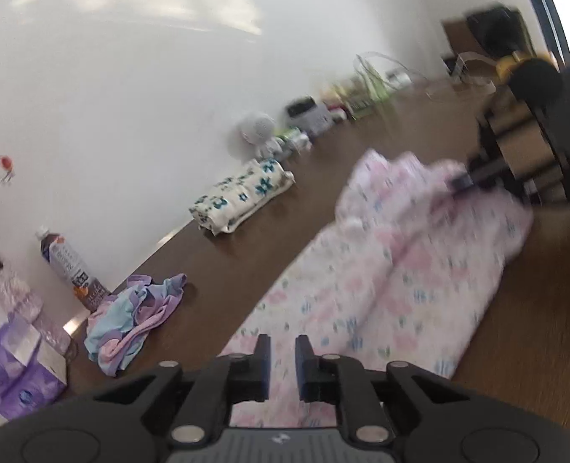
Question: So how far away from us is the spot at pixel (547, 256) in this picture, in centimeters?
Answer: 17.7 cm.

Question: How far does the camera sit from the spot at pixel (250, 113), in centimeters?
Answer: 77.1 cm.

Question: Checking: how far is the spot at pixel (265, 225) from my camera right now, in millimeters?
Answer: 467 mm.

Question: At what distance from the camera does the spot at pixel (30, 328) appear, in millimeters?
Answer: 364 mm.

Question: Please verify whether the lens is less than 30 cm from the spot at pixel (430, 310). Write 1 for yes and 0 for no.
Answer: 1

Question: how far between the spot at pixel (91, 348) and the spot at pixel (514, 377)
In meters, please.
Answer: 0.451 m.

